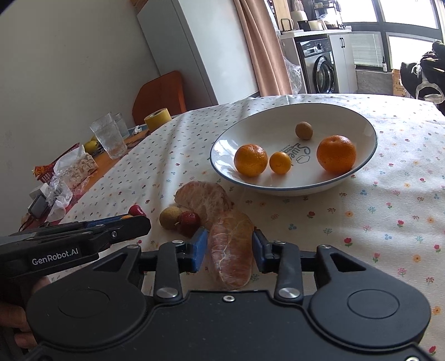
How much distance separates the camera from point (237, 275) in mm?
118

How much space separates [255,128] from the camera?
0.312 m

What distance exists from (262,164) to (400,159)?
0.581ft

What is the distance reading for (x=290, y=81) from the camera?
3.963 feet

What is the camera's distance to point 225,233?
13.9cm

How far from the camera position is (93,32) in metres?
0.862

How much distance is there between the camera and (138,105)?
1232mm

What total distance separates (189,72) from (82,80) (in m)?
0.718

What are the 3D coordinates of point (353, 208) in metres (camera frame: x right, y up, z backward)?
(0.117, -0.024, -0.169)

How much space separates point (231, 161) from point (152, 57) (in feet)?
4.565

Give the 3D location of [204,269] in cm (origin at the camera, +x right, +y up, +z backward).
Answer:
(-2.1, -7.6, -17.2)

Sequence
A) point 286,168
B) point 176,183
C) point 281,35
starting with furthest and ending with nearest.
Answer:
point 281,35
point 176,183
point 286,168

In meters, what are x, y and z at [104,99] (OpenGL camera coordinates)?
(-0.810, 0.552, -1.097)

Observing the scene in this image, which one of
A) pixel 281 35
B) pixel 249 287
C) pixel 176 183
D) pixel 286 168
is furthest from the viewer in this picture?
pixel 281 35

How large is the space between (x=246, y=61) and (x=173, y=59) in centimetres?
43.8

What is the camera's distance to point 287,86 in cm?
121.5

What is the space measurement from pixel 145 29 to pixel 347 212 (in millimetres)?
1548

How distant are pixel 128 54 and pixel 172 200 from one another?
1.363 m

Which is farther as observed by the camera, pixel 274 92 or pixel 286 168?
pixel 274 92

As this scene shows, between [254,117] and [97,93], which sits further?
[97,93]

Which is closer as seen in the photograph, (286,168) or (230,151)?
(286,168)

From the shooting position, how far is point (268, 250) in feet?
0.313

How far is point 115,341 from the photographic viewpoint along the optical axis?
0.109 ft
